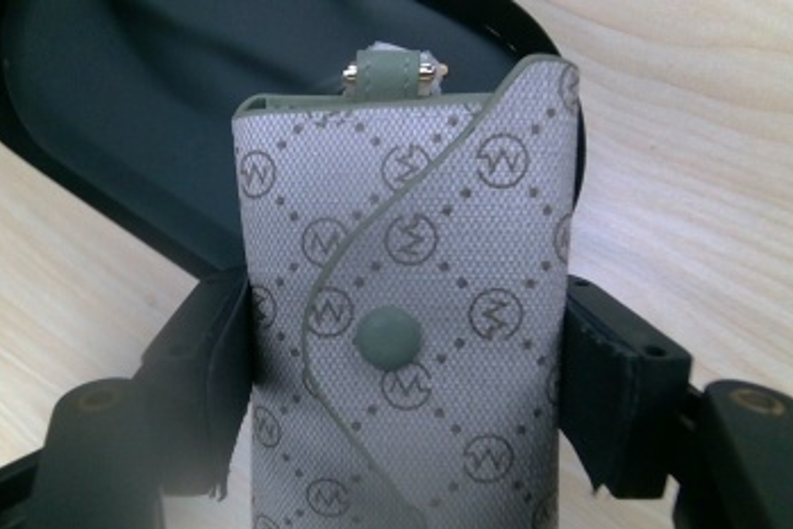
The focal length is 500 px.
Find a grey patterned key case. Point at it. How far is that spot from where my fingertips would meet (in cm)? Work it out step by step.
Where the fingertips would meet: pixel (385, 300), depth ~ 11.2 cm
Grey patterned key case: pixel (407, 341), depth ~ 7.9 cm
Forward = object depth - fingertip depth = 7.9 - 11.2 = -3.3 cm
Right of the fingertips ~ 0.1 cm
Down from the fingertips ~ 0.5 cm
Distance = sqrt(forward**2 + right**2 + down**2) = sqrt((-3.3)**2 + 0.1**2 + 0.5**2) = 3.3 cm
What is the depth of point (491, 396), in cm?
8.0
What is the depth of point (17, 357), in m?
0.250
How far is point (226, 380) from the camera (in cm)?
7.7
